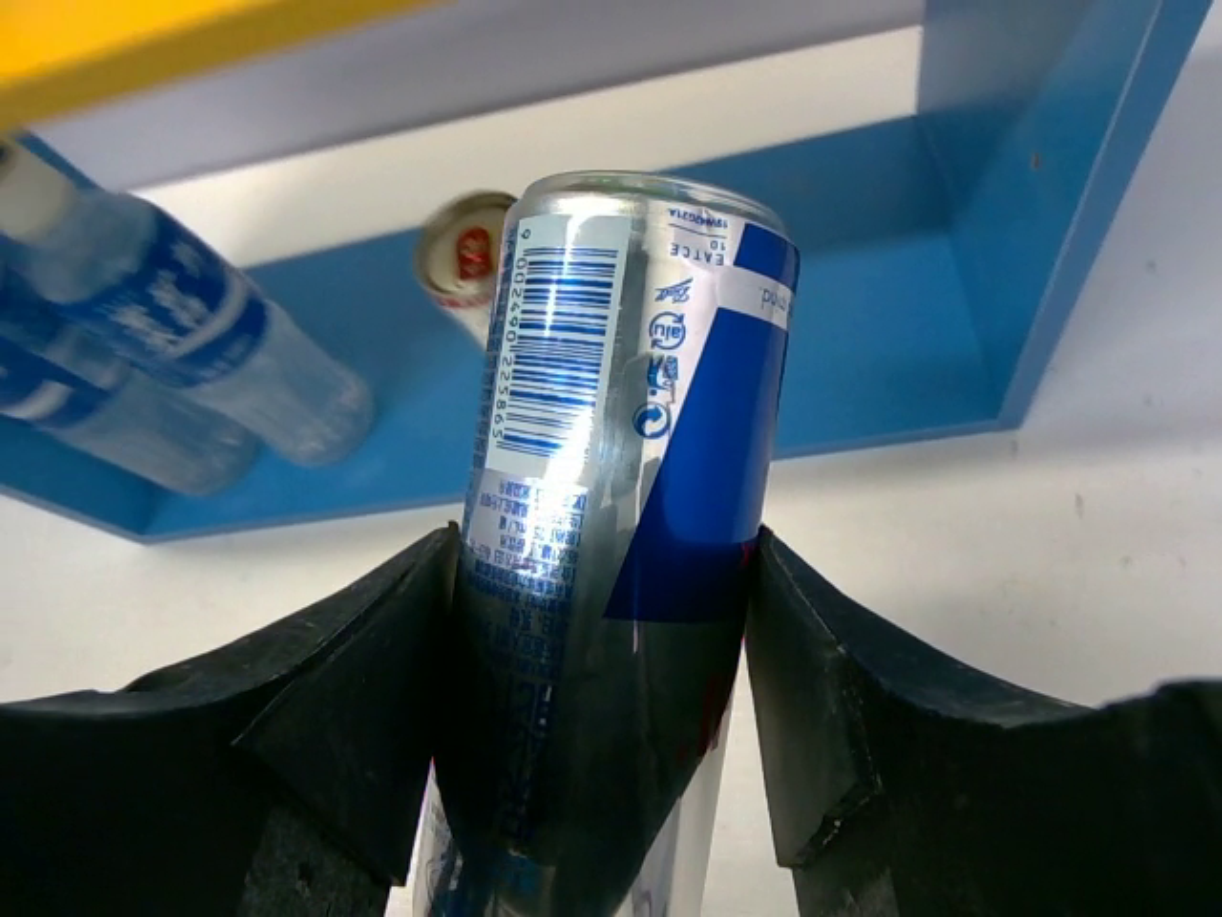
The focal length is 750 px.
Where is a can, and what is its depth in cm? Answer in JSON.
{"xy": [646, 287], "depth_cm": 11.1}
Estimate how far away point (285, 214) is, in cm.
55.2
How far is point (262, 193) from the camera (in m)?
0.572
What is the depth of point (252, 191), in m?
0.575
